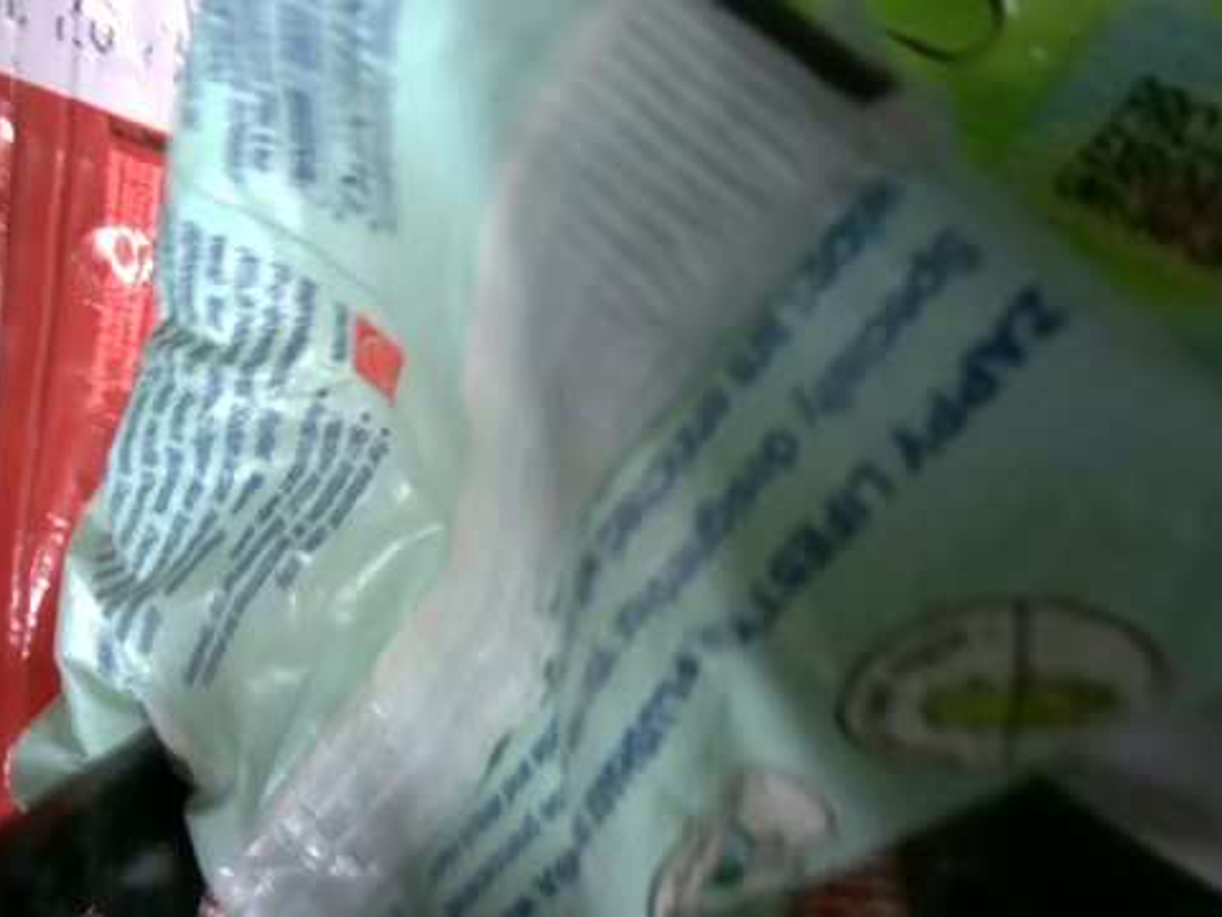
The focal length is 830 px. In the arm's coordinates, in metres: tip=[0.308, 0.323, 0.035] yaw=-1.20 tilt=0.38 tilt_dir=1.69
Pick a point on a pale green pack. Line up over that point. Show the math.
Pale green pack: pixel (681, 505)
Where the gripper would land: (553, 753)
Offset right in the image: about 0.014 m
Offset up in the image: about 0.037 m
Image right, in the arm's axes = (cos(yaw), sin(yaw)) = (cos(-1.20), sin(-1.20)) = (0.362, -0.932)
Image up, in the arm's axes = (-sin(yaw), cos(yaw)) = (0.932, 0.362)
Move = offset right * image right + offset up * image up = 0.014 * (0.362, -0.932) + 0.037 * (0.932, 0.362) = (0.040, 0.000) m
New position = tip + move = (0.308, 0.323) + (0.040, 0.000) = (0.348, 0.323) m
Length of the move = sqrt(0.040^2 + 0.000^2) = 0.040 m
Lined up before moving (within 0.02 m)? 0.040 >= 0.02, so no
